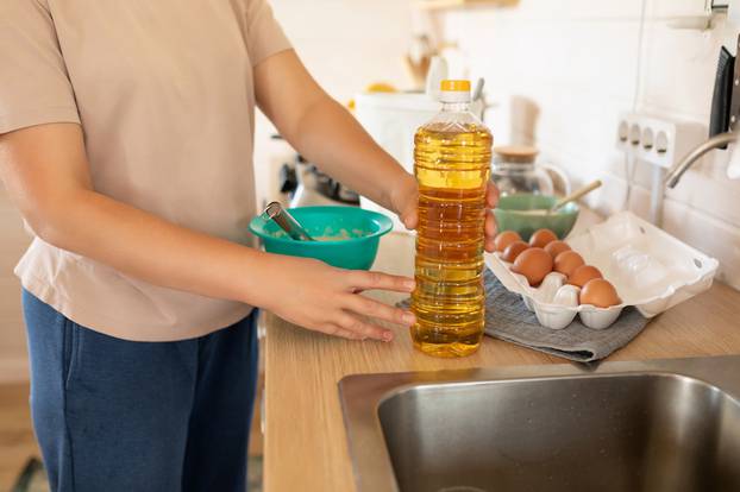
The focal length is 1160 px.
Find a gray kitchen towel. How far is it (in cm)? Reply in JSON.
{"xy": [553, 340], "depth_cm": 129.3}
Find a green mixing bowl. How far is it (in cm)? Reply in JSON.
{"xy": [331, 235], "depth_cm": 152.5}
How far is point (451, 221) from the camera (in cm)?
128.9
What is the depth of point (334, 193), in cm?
207.4
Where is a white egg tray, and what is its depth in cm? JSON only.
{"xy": [624, 266], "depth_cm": 144.6}
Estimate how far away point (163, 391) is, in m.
1.43
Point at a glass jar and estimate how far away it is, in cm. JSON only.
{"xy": [524, 172], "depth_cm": 193.0}
